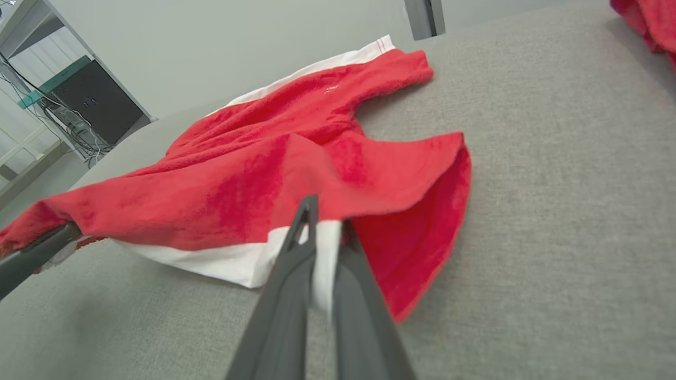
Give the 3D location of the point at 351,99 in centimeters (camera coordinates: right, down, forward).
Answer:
(1.2, -8.0, 27.1)

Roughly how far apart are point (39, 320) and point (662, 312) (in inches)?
18.05

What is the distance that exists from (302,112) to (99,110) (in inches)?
84.97

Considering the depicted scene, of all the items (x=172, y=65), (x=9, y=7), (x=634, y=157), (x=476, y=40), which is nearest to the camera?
(x=634, y=157)

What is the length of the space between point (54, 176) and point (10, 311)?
2523 mm

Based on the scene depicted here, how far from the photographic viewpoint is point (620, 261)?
5.19 inches

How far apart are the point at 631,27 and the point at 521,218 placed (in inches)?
8.28

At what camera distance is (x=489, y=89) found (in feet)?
0.79

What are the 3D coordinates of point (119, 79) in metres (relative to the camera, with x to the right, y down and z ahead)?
(-0.765, -0.387, 1.020)

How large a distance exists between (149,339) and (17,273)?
0.09 m

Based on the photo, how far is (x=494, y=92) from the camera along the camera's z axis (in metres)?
0.24

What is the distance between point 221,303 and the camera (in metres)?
0.20

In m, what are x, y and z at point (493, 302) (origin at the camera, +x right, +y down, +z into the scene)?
(0.070, 0.051, 0.141)

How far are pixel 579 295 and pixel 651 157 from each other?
8.9cm

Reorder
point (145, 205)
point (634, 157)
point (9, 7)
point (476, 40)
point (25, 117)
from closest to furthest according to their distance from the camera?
point (634, 157) < point (145, 205) < point (476, 40) < point (9, 7) < point (25, 117)

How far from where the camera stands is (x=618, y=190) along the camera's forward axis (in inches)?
5.96

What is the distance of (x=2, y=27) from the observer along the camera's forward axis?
1126mm

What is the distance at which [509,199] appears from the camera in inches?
6.67

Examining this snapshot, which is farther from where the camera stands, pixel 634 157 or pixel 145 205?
pixel 145 205

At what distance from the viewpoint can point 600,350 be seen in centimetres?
11.6

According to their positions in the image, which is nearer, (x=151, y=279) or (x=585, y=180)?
(x=585, y=180)

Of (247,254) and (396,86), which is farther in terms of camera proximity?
(396,86)

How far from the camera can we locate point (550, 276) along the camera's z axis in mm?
138
